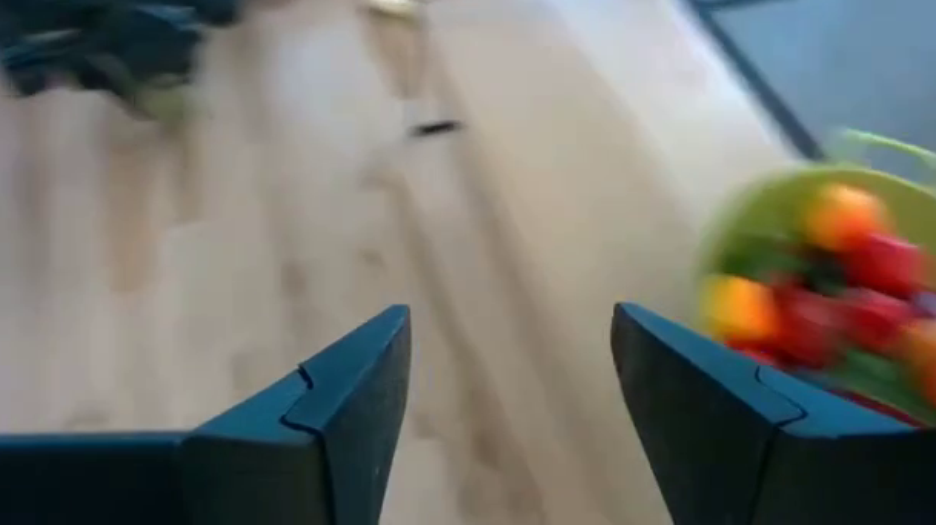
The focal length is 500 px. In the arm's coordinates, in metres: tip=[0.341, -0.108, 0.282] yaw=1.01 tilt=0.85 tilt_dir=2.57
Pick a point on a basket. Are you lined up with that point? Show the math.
Basket: at (770, 217)
Going straight down, the gripper lands at: (482, 460)
Gap right in the image ~ 0.131 m
Gap up in the image ~ 0.090 m
Image right, in the arm's axes = (cos(yaw), sin(yaw)) = (cos(1.01), sin(1.01)) = (0.532, 0.847)
Image up, in the arm's axes = (-sin(yaw), cos(yaw)) = (-0.847, 0.532)
Move = gap right * image right + gap up * image up = 0.131 * (0.532, 0.847) + 0.090 * (-0.847, 0.532) = (-0.007, 0.159) m
Target = tip + move = (0.341, -0.108) + (-0.007, 0.159) = (0.334, 0.051) m
Distance to move = sqrt((-0.007)**2 + 0.159**2) = 0.159 m
Lined up (within 0.02 m)? 0.159 >= 0.02, so no
